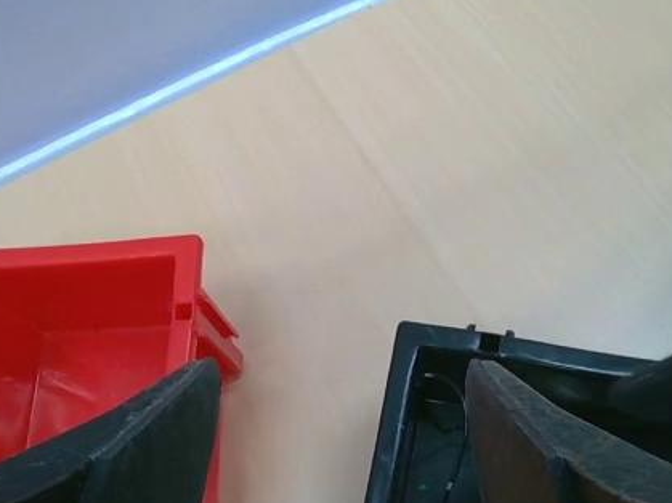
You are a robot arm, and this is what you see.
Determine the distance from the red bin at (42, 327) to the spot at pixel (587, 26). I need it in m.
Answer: around 0.355 metres
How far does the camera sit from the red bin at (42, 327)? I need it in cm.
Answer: around 31.7 centimetres
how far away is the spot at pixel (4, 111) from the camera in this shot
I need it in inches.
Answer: around 14.4 inches
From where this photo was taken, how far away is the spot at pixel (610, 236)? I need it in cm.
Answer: around 32.3 centimetres
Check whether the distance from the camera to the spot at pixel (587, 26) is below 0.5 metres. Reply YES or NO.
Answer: YES
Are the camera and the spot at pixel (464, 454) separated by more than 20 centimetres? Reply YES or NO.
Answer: YES
